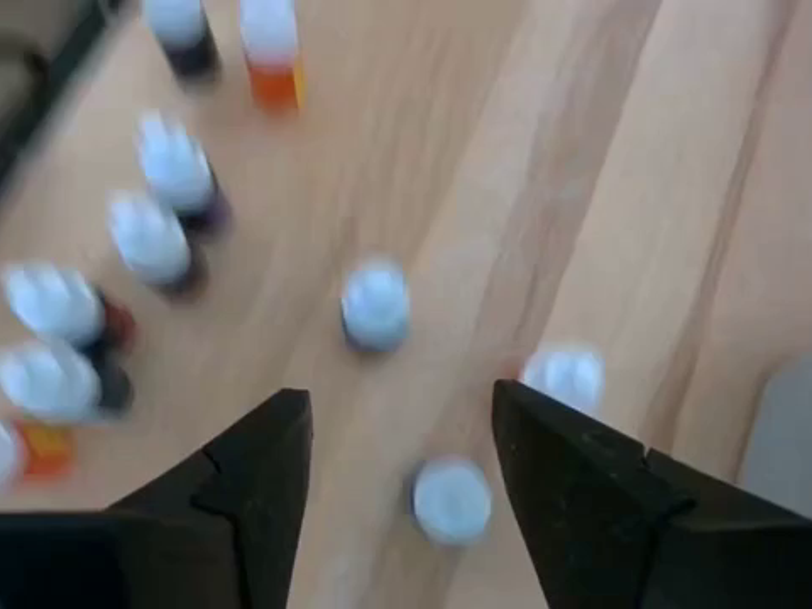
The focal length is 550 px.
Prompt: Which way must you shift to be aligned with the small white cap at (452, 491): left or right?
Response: Right

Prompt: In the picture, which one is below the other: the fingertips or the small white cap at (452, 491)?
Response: The small white cap at (452, 491)

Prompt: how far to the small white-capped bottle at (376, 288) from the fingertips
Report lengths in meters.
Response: Around 0.033 meters

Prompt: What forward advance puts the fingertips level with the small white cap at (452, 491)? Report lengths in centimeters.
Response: Around 0.6 centimeters

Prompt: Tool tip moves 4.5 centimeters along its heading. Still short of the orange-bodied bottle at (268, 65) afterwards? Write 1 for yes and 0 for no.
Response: 1

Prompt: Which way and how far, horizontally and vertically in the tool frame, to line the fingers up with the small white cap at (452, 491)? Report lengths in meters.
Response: 0.012 meters right and 0.027 meters down

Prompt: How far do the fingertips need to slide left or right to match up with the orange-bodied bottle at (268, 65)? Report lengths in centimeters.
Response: 3.7 centimeters left

